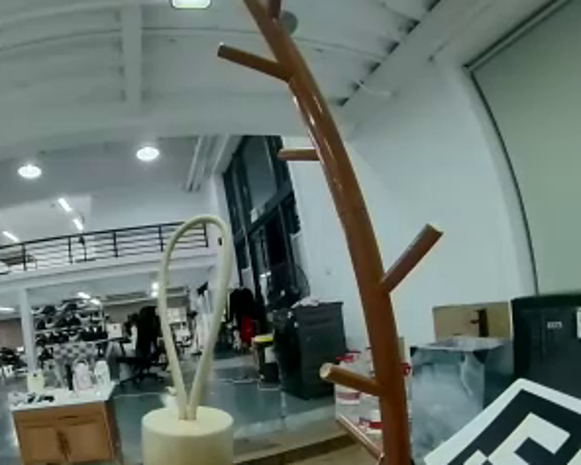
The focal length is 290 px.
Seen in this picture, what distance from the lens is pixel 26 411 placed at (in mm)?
938

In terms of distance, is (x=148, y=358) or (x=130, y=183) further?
(x=130, y=183)

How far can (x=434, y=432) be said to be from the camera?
1.493 meters

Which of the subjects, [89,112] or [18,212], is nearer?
[89,112]

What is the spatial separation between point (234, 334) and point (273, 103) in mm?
4427

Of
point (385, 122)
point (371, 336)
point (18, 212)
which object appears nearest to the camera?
point (371, 336)

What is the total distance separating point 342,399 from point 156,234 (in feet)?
16.545

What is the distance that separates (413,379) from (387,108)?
6.689ft

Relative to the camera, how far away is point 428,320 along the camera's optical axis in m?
2.238

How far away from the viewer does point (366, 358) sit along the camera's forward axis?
219.5 cm

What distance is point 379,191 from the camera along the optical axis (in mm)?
2725

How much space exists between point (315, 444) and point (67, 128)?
2.782m

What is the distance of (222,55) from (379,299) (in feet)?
1.087

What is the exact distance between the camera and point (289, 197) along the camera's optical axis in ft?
14.976

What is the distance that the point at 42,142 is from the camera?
171.2 centimetres

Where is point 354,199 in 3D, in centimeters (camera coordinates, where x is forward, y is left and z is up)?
(34.8, -6.9, 3.7)

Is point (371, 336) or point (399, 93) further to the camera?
point (399, 93)

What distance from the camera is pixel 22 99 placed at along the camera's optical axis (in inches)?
59.21

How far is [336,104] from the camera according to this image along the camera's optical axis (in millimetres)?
2893

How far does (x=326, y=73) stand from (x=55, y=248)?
5.464 metres

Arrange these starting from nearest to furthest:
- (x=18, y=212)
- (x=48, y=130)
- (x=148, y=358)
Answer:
(x=48, y=130) < (x=148, y=358) < (x=18, y=212)

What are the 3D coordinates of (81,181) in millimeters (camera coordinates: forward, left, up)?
(4871, 3827, 1227)

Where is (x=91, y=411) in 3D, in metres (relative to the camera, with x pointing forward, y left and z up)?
(1.121, 1.026, -0.926)
